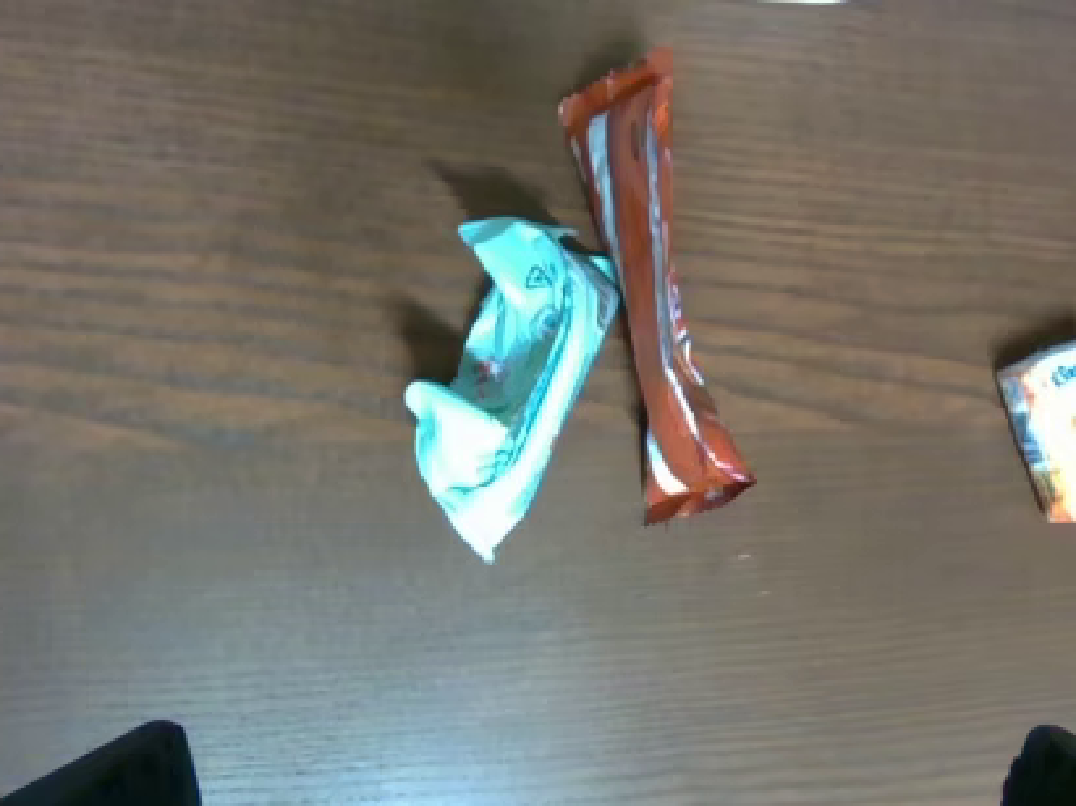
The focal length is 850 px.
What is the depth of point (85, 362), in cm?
29.4
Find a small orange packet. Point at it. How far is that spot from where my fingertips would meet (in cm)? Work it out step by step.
Where the fingertips would meet: pixel (587, 774), depth ≈ 9.5 cm
Small orange packet: pixel (616, 116), depth ≈ 31.7 cm
Ahead = object depth − fingertip depth = 31.7 − 9.5 = 22.2 cm
Right of the fingertips ≈ 0.9 cm
Down from the fingertips ≈ -16.7 cm
Distance = √(ahead² + right² + down²) = √(22.2² + 0.9² + (-16.7)²) = 27.8 cm
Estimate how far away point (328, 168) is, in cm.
31.6
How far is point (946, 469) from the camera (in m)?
0.39
